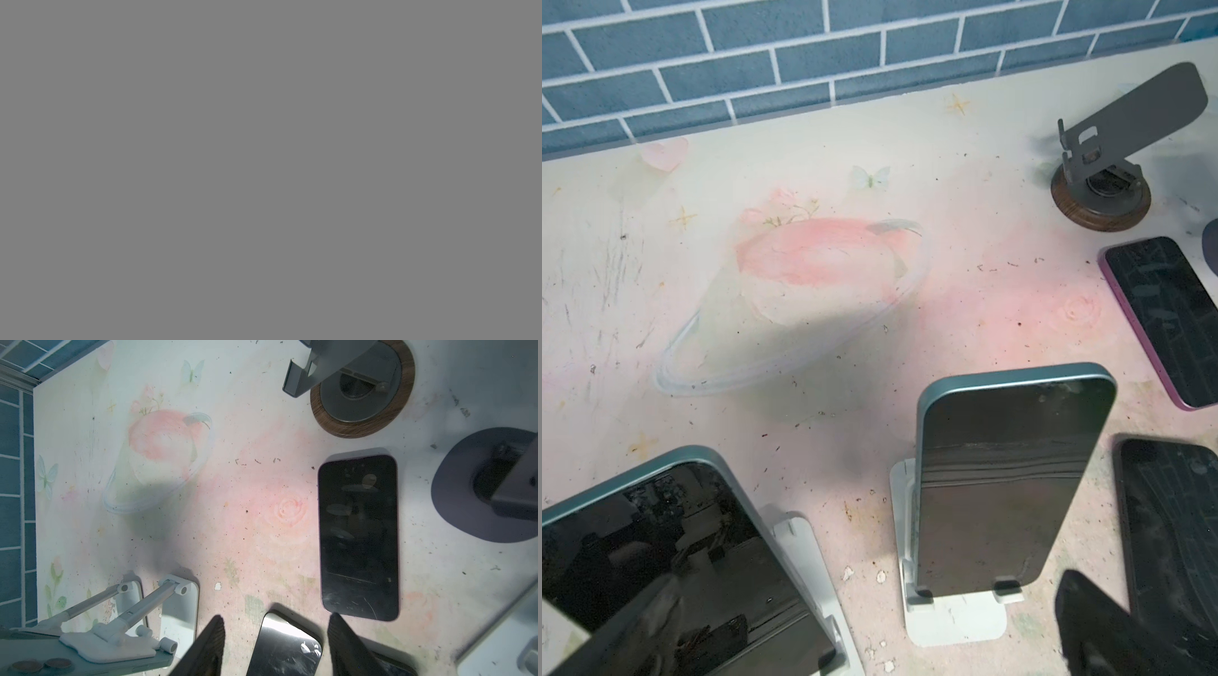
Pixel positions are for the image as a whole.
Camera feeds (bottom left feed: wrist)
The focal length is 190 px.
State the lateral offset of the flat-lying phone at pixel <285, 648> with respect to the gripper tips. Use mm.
right by 15 millimetres
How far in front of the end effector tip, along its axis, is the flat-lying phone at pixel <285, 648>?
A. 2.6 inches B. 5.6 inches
A
